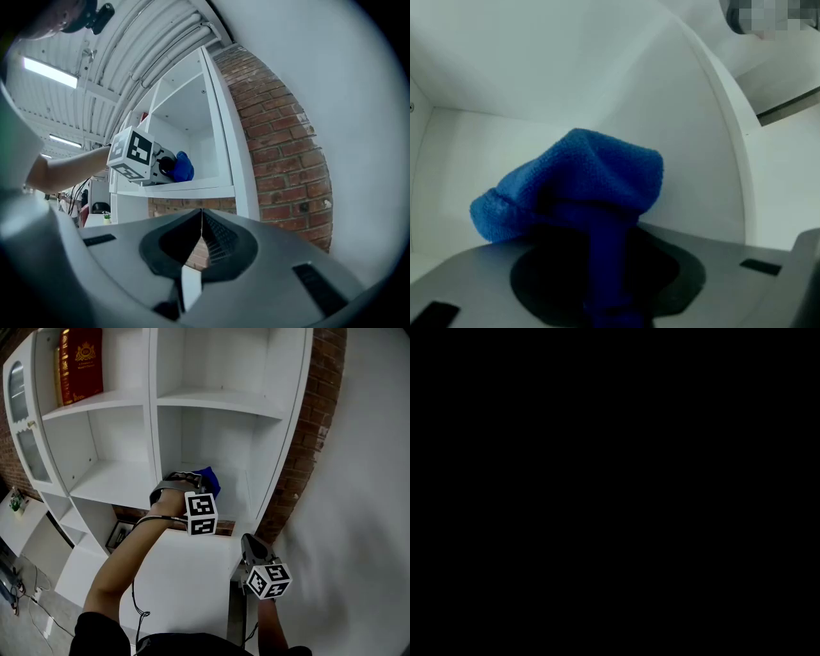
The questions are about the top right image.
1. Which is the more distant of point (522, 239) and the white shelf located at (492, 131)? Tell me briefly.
The white shelf located at (492, 131), by depth.
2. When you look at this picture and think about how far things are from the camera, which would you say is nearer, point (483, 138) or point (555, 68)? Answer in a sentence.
Point (555, 68) is nearer the lens.
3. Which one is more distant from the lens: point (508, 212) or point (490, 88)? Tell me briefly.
Probably point (490, 88).
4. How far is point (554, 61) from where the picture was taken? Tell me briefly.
Somewhere near 124 millimeters.
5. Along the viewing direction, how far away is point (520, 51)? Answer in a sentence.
I'd say 103 millimeters.
